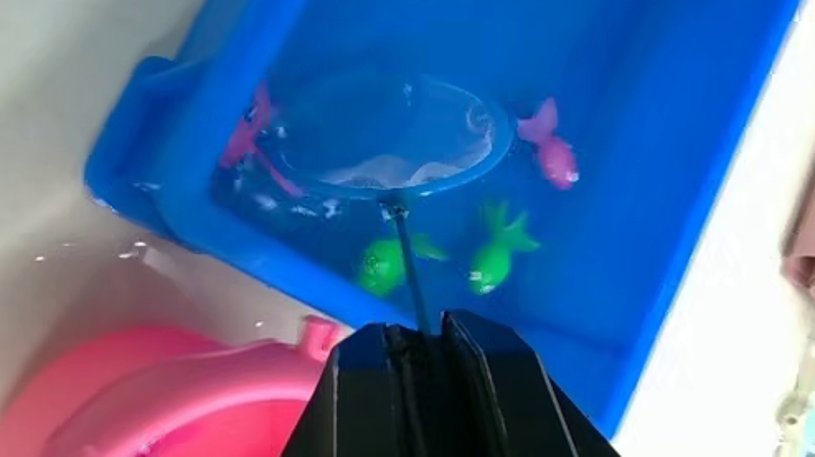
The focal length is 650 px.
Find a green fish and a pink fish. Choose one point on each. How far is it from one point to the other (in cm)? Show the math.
Green fish: at (492, 266), depth ≈ 26.0 cm
Pink fish: at (558, 162), depth ≈ 26.3 cm
Difference in the image plane ≈ 5.1 cm
Depth difference = 26.3 - 26.0 = 0.3 cm
Total distance = sqrt(difference in the image plane^2 + depth difference^2) = sqrt(5.1^2 + 0.3^2) = 5.1 cm
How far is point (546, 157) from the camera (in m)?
0.263
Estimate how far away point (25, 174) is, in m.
0.177
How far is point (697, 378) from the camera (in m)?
0.383
